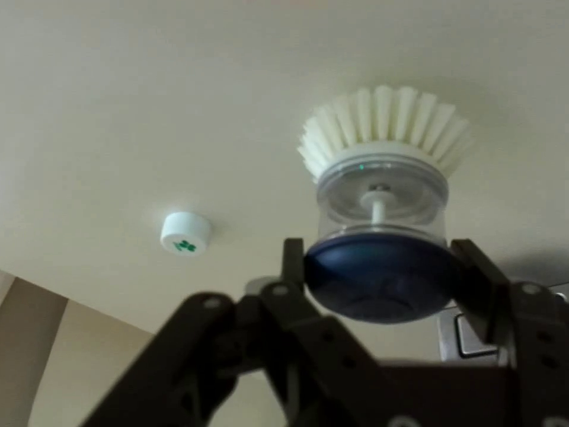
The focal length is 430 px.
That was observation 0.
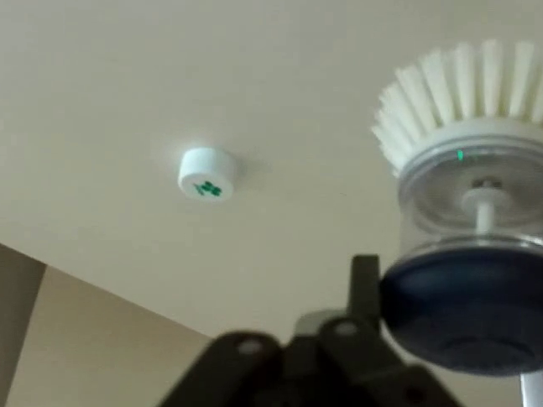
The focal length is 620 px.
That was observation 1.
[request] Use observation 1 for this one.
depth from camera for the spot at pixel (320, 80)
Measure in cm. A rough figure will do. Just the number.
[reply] 28
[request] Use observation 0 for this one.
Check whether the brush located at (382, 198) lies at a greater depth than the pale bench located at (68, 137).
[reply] no
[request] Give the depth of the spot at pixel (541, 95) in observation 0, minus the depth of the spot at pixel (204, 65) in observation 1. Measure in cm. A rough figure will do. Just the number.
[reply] -10
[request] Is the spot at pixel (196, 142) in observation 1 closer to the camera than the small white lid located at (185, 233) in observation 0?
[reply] no
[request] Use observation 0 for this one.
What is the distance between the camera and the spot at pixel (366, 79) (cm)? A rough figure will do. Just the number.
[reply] 18
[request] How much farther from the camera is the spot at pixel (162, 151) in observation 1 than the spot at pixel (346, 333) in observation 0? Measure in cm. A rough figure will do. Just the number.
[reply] 24
